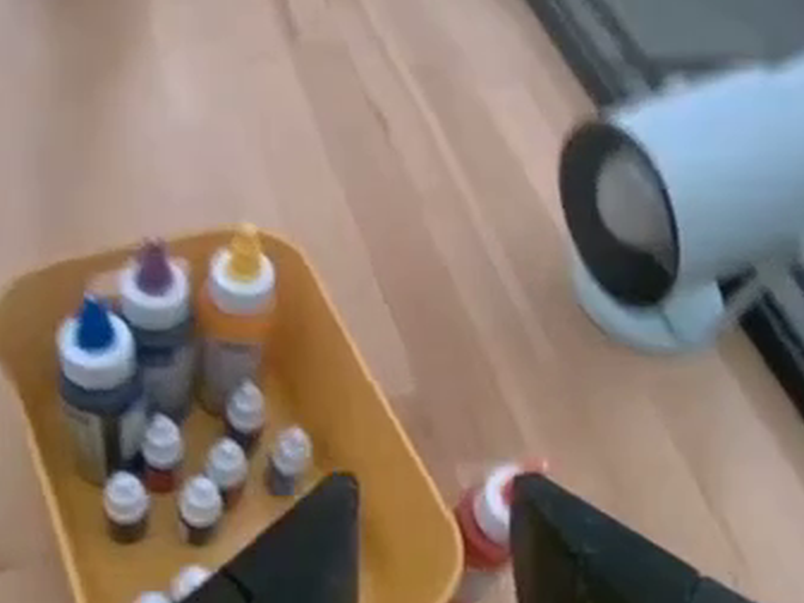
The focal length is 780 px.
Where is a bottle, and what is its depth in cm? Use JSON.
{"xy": [101, 403], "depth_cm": 30.8}
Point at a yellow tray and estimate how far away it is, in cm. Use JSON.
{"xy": [319, 386], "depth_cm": 37.4}
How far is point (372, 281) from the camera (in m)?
0.48
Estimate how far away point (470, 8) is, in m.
0.67
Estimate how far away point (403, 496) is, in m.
0.33
